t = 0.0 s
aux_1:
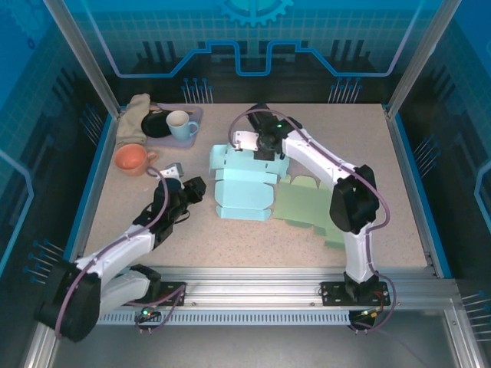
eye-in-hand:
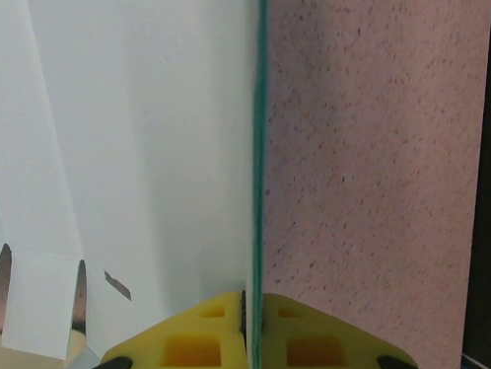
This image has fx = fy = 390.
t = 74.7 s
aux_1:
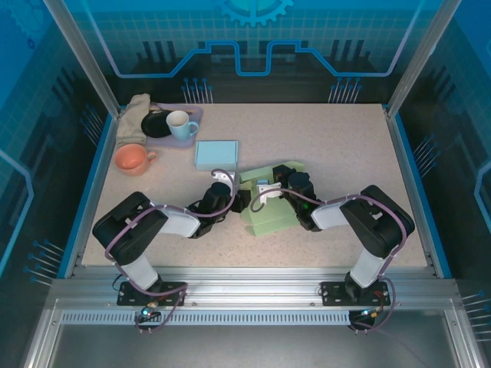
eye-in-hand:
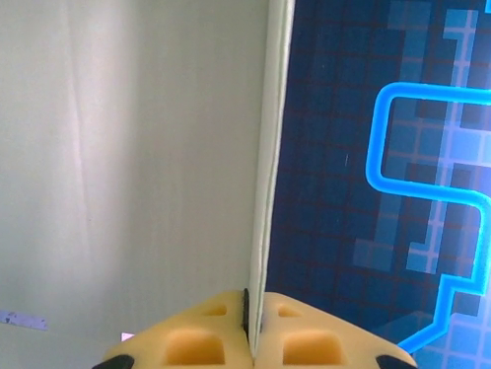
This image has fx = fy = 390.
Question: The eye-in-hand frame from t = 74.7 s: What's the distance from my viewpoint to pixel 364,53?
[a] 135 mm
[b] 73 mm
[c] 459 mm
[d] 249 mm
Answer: c

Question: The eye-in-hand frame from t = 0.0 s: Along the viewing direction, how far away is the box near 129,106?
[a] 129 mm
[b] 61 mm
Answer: a

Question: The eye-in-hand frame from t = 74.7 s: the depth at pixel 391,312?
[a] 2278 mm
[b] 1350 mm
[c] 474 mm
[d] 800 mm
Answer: c

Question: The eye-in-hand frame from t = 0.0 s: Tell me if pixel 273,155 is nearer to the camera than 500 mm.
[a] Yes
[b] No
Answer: a

